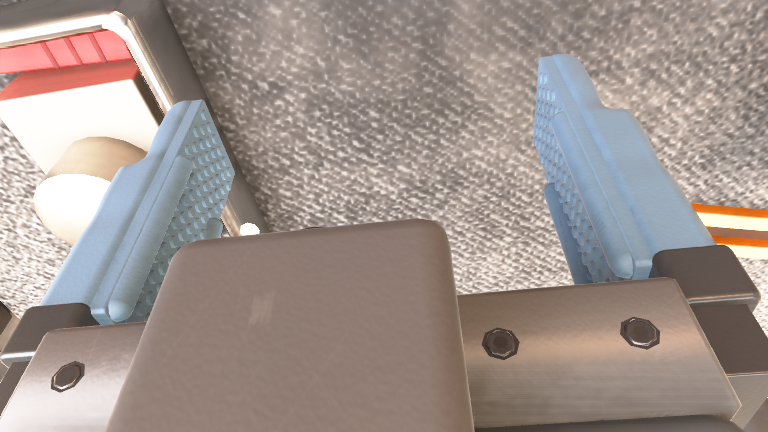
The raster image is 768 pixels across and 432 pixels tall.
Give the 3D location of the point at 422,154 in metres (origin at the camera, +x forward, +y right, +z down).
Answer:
(0.379, 0.028, -0.045)

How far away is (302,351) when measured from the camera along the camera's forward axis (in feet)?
0.152

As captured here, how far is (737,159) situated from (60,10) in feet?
1.475

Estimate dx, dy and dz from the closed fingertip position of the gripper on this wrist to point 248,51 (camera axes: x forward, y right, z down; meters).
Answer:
(0.168, -0.081, -0.074)

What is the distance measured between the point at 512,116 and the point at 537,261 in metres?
0.157

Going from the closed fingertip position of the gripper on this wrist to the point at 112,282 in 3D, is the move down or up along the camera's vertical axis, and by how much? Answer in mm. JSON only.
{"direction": "down", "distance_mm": 42}

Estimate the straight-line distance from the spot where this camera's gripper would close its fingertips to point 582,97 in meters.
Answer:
0.059

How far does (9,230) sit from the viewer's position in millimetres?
433

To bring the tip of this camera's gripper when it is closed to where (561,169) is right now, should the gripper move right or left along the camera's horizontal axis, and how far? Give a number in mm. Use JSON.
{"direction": "right", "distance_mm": 47}

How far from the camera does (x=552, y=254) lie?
45.4 centimetres

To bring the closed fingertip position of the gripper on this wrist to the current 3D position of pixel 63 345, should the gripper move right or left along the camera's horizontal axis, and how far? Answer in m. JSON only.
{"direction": "left", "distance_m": 0.045}

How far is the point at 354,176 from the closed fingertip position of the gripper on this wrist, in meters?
0.238

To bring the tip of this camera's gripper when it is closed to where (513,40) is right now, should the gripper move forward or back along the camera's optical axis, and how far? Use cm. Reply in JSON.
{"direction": "forward", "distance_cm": 16.4}

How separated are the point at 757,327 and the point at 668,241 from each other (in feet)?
0.060

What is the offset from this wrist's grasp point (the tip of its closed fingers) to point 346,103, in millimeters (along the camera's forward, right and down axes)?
(194, -22, -47)

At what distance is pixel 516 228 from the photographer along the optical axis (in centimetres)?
43.2

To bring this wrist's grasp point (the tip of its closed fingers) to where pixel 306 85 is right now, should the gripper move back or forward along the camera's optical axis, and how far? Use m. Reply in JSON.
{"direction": "forward", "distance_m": 0.185}

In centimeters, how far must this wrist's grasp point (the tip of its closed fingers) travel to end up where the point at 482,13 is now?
18.8

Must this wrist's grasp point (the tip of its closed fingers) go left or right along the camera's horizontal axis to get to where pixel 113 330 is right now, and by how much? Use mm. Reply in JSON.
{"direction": "left", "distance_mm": 38}

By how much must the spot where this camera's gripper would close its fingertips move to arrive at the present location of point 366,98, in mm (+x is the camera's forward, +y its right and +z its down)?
(191, -9, -49)
